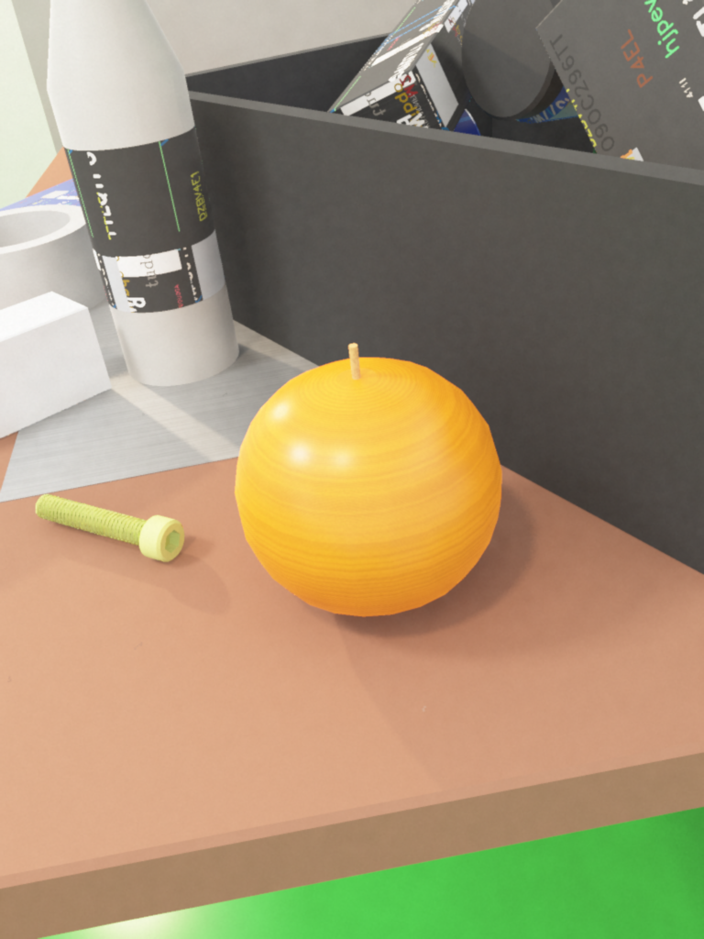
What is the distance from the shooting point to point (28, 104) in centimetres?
268.9

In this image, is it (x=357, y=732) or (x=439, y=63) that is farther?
(x=439, y=63)

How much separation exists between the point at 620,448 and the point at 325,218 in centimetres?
16.6

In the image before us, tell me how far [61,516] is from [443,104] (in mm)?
264

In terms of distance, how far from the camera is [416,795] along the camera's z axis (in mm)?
204

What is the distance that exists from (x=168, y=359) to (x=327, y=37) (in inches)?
28.19

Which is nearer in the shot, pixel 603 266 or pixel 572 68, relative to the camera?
pixel 603 266

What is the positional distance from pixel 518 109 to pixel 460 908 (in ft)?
2.755

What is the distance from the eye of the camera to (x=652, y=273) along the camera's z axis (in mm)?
227

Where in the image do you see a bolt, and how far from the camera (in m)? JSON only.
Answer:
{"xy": [116, 526], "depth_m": 0.293}

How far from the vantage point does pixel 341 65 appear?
526 millimetres

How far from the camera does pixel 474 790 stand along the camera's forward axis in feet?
0.670

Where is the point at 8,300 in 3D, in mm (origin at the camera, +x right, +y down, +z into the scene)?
(-204, -101, 475)

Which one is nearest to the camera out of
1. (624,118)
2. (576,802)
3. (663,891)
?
(576,802)

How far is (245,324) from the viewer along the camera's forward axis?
458mm

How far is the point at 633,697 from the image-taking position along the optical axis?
0.222 m

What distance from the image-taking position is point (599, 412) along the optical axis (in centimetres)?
26.5

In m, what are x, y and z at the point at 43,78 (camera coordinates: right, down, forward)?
(-0.358, -0.454, 0.926)
